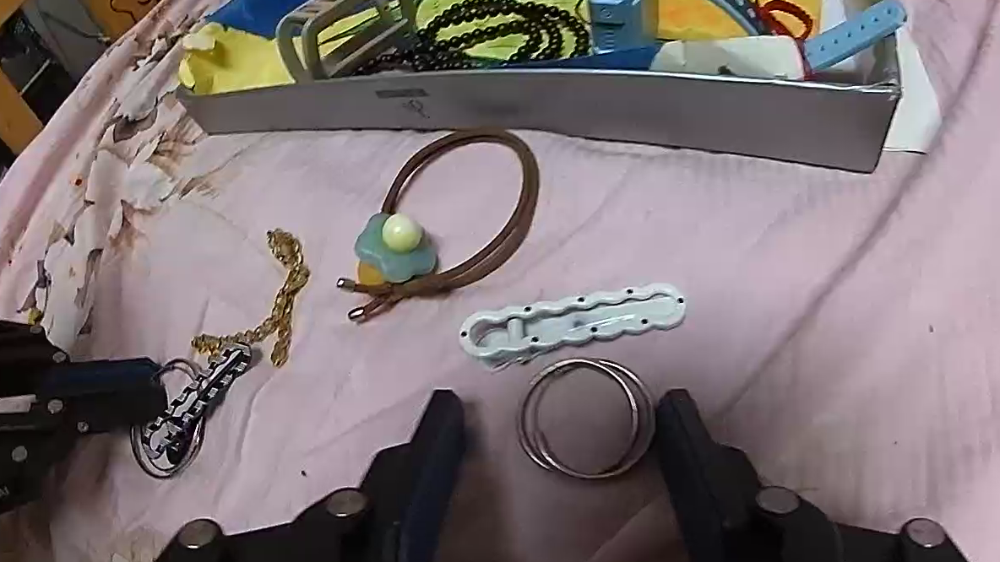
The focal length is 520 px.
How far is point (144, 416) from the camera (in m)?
0.140
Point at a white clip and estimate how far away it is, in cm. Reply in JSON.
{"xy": [505, 337], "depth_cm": 13.5}
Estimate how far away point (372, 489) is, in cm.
8.4
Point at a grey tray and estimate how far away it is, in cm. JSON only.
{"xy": [833, 119], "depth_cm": 12.7}
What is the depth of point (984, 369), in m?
0.092
